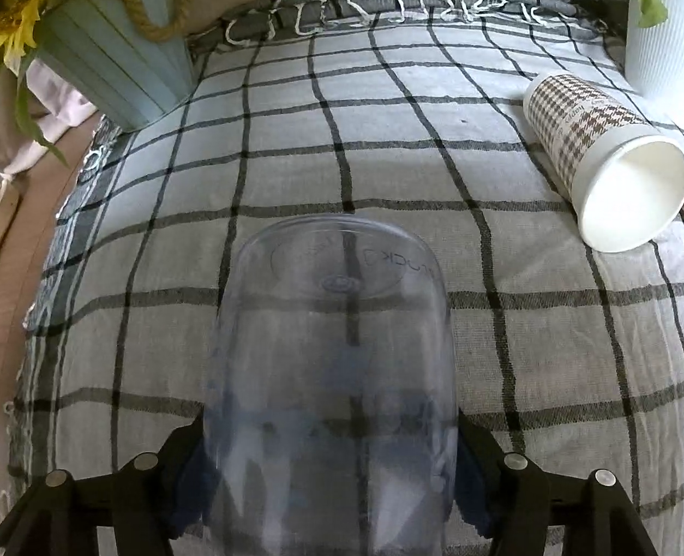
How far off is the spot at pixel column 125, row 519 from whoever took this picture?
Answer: Its depth is about 4.5 centimetres.
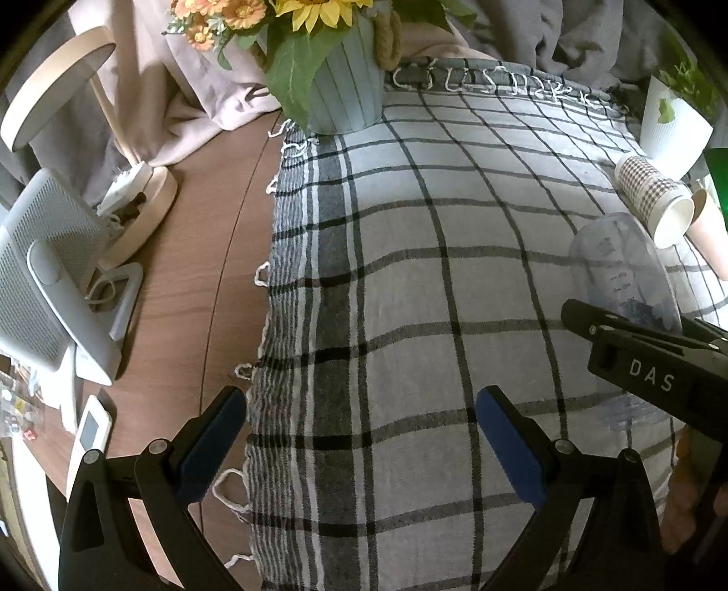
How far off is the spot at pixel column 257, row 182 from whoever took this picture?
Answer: Its depth is about 26.5 centimetres.
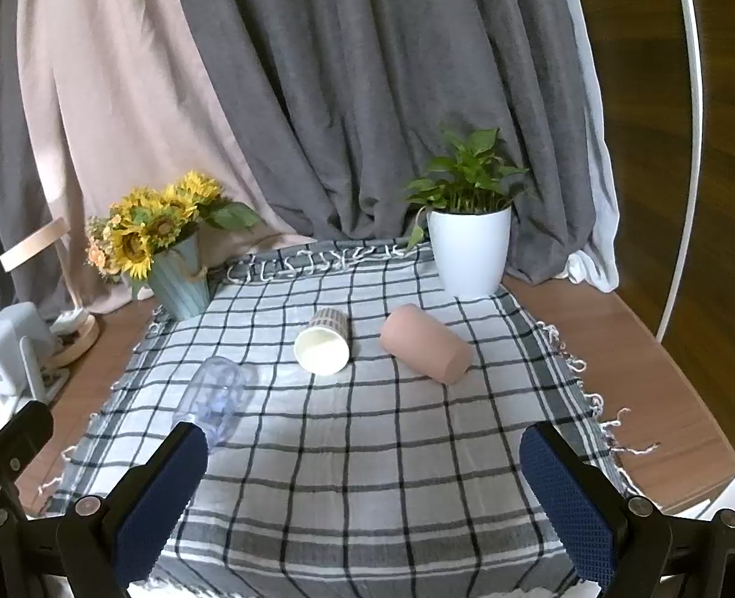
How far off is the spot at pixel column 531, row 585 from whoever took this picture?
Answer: Its depth is about 26.4 centimetres.
